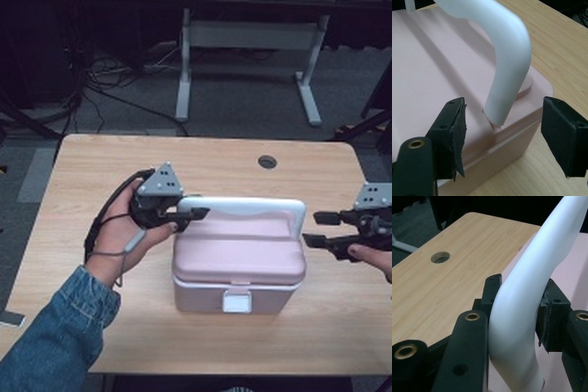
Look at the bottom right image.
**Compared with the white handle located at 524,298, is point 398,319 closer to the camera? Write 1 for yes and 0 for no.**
0

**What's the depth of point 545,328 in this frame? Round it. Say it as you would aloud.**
eight centimetres

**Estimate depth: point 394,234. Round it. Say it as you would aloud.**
one hundred eighty-nine centimetres

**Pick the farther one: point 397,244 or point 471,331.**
point 397,244

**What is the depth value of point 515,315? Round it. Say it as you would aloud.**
eight centimetres

